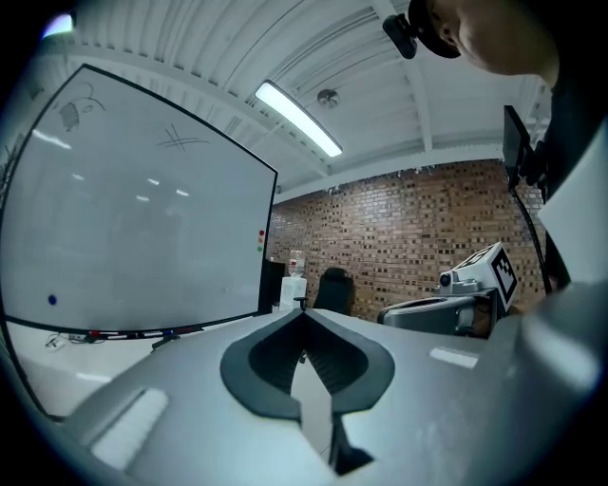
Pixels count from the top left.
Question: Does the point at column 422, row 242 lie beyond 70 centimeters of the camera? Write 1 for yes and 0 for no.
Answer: 1

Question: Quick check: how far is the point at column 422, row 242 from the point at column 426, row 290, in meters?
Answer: 0.572 meters.

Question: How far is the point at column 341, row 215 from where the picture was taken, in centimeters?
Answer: 226.0 centimeters.

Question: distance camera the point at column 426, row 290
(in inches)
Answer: 51.9 inches.

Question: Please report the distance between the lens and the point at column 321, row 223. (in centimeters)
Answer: 250.7 centimeters.

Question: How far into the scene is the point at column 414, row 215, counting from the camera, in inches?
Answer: 60.3 inches.

